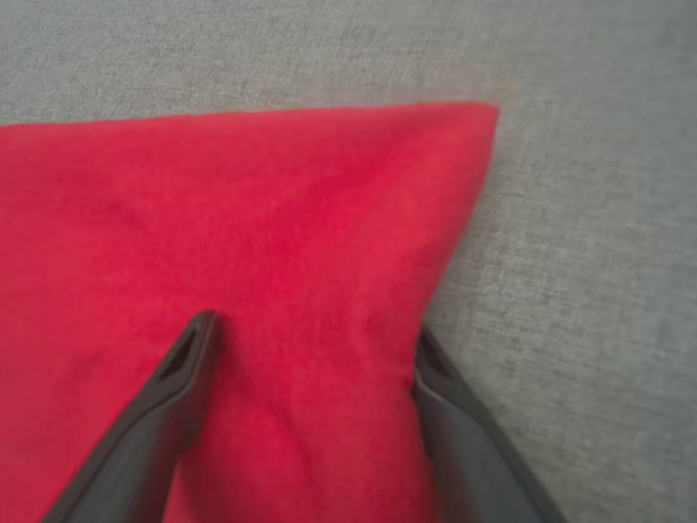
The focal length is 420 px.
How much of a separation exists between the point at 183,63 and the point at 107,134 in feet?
0.192

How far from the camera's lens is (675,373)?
0.258 feet

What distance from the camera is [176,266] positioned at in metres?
0.110

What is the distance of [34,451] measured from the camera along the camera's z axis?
0.101 meters

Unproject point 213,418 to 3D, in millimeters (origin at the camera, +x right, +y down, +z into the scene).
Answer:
(-32, 37, 95)

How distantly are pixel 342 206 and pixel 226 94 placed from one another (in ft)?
0.229

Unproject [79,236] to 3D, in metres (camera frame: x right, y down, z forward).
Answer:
(-0.079, -0.008, 0.115)

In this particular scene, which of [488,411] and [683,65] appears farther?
[683,65]

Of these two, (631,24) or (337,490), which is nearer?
(337,490)

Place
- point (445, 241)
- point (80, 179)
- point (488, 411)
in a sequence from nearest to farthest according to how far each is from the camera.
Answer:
point (488, 411), point (445, 241), point (80, 179)

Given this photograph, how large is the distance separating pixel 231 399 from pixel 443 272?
5.7cm

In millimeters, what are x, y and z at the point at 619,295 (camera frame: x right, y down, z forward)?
(52, 7, 86)

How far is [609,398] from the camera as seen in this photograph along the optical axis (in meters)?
0.080

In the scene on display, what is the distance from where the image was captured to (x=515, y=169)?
0.102 m

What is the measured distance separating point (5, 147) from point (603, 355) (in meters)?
0.170

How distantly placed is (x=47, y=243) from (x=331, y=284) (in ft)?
0.290

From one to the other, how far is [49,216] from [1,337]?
0.127 feet

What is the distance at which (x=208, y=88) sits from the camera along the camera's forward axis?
148mm

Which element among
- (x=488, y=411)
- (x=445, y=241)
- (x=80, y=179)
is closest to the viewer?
(x=488, y=411)

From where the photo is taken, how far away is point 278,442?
9.0 centimetres

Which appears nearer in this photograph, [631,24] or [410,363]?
[410,363]

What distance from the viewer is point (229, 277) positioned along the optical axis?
107mm

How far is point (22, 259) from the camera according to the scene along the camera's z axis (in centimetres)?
11.6
